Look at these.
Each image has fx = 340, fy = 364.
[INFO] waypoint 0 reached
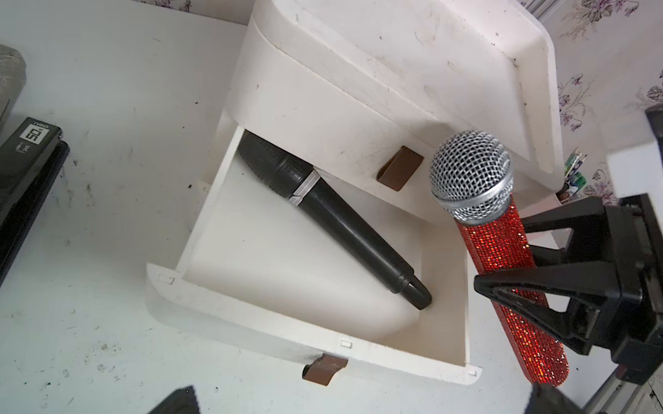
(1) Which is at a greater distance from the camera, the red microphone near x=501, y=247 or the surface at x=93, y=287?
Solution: the surface at x=93, y=287
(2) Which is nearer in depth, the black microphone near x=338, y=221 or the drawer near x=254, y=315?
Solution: the drawer
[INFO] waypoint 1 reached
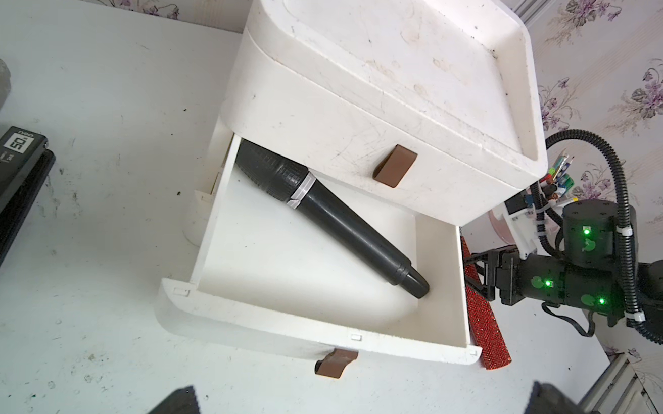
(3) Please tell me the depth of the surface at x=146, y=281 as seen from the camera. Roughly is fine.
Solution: 343 mm
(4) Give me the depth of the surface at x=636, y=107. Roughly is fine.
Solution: 626 mm
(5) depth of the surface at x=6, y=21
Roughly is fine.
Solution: 395 mm
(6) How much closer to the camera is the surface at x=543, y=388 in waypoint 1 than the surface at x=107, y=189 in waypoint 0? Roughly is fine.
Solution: 274 mm
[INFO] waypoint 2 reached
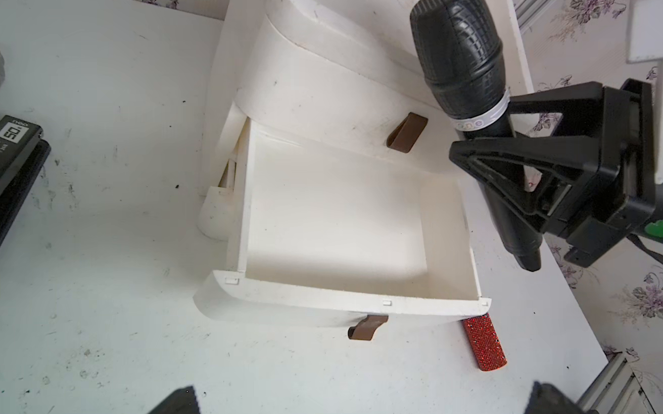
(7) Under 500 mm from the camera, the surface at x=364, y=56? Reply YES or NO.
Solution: YES
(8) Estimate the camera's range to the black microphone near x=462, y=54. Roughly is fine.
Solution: 177 mm
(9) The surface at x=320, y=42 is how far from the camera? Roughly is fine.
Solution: 205 mm
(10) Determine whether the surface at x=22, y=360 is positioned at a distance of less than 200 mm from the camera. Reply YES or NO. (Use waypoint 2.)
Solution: NO
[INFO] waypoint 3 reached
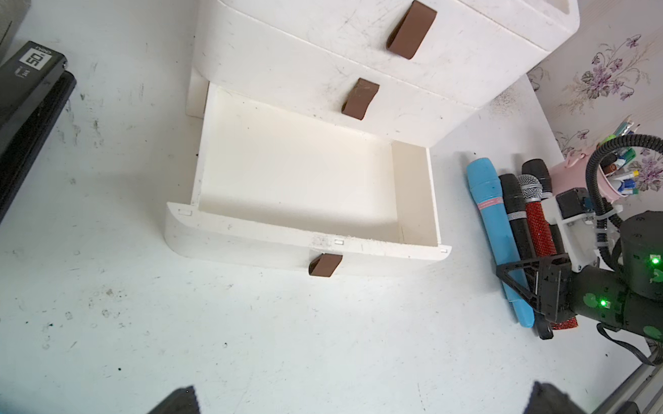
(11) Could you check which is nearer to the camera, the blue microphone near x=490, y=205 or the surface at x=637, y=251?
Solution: the surface at x=637, y=251
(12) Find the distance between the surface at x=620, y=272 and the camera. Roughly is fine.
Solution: 334 mm
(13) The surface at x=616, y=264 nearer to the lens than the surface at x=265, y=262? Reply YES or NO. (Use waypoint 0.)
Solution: YES
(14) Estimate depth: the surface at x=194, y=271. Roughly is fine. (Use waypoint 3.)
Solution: 317 mm
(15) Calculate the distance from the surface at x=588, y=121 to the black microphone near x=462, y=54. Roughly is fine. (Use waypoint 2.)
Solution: 94 mm
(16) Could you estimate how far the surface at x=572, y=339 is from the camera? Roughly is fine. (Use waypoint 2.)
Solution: 611 mm
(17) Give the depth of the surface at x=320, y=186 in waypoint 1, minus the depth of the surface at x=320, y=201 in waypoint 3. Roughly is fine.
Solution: -70 mm
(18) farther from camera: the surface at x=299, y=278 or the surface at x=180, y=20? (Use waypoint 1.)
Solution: the surface at x=180, y=20
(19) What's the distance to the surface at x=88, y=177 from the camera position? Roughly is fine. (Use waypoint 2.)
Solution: 353 mm
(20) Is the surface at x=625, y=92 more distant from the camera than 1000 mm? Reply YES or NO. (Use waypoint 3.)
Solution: NO
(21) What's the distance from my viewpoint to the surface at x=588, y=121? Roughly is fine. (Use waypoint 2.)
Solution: 194 mm
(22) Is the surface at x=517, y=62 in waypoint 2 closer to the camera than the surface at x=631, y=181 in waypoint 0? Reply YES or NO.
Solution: NO
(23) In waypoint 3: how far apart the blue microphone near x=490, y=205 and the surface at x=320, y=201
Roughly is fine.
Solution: 264 mm
